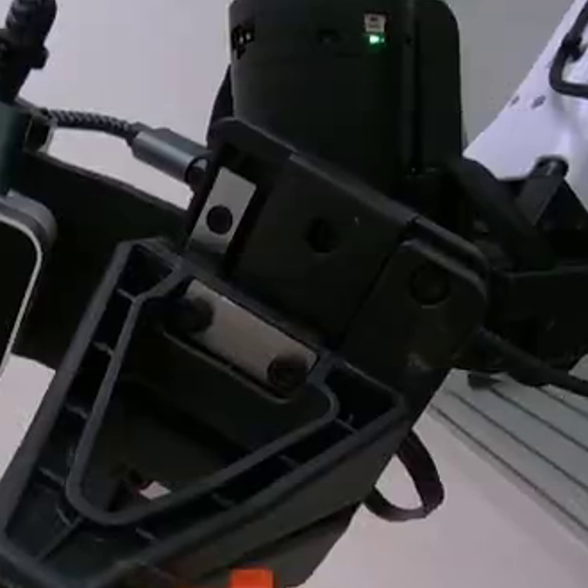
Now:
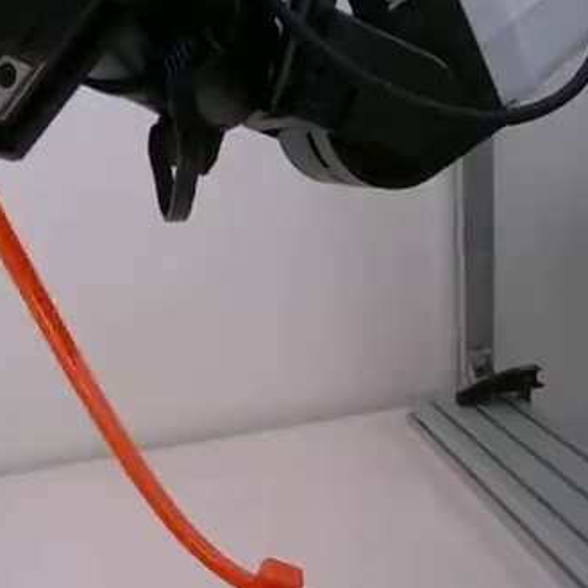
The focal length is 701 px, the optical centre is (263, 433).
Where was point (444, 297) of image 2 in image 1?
hidden
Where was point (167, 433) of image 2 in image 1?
hidden
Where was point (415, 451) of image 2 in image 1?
[436, 439]
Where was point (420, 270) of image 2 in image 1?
hidden
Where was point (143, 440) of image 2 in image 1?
hidden
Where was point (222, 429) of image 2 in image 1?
hidden
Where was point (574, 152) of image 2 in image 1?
hidden
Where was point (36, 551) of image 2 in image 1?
out of view
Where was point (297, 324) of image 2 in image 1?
hidden
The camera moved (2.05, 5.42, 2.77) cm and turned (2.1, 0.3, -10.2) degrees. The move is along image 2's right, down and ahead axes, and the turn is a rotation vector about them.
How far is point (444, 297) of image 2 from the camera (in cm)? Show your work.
In image 1: hidden, so can't triangulate
Depth ≈ 91.1 cm
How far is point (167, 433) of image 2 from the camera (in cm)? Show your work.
In image 1: hidden, so can't triangulate
Depth ≈ 92.9 cm
